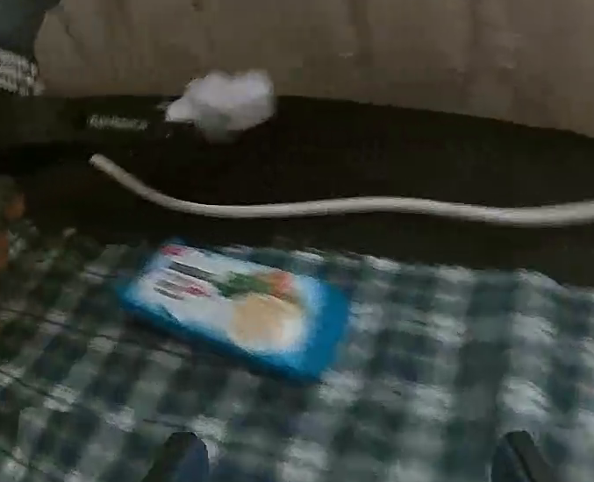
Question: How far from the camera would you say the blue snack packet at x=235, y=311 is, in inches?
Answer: around 9 inches

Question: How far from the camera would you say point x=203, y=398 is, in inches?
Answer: around 8 inches

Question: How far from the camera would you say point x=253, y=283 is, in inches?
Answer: around 9 inches

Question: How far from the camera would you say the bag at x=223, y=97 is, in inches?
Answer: around 12 inches

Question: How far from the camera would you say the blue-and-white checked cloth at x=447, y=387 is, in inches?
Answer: around 8 inches

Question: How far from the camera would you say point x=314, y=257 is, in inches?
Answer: around 11 inches

